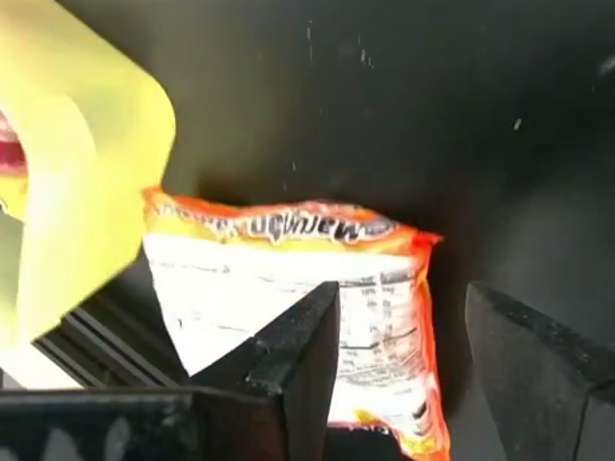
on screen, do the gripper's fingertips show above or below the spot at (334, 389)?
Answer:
above
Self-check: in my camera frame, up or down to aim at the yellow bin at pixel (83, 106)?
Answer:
up
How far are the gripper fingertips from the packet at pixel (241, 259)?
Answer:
0.069 meters
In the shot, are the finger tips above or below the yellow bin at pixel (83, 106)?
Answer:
below
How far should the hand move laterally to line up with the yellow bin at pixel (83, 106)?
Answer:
0.103 meters to the left
